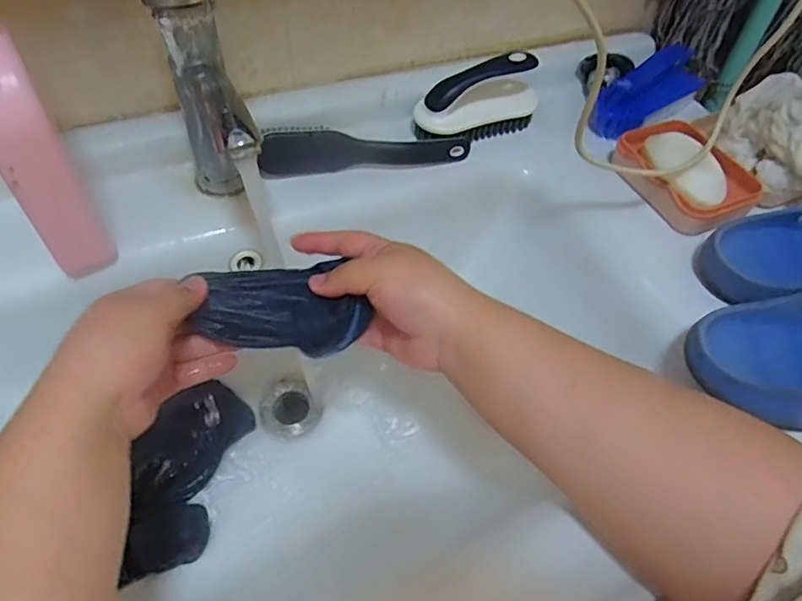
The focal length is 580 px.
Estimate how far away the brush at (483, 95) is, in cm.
55.2
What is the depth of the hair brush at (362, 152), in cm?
53.4
